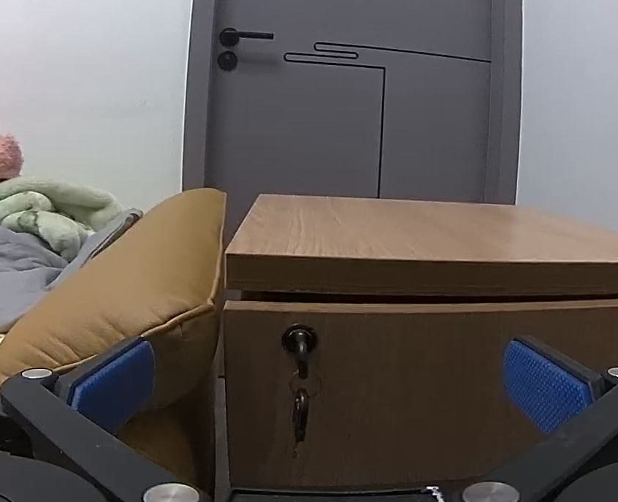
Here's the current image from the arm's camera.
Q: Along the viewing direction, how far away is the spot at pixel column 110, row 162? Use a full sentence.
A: Along the camera's viewing axis, the spot at pixel column 110, row 162 is 134.9 cm out.
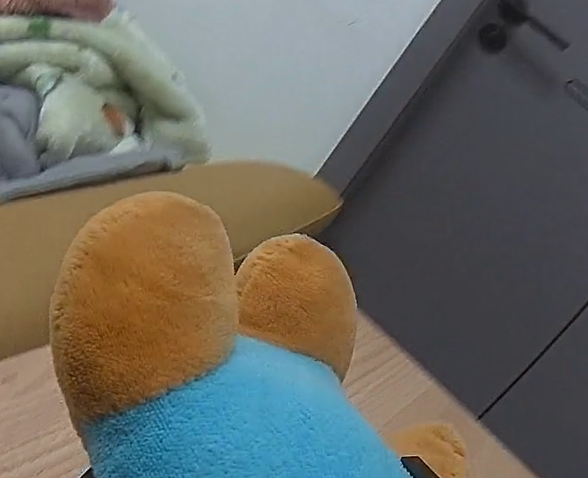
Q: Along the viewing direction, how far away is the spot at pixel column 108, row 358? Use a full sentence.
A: Along the camera's viewing axis, the spot at pixel column 108, row 358 is 10.4 cm out.
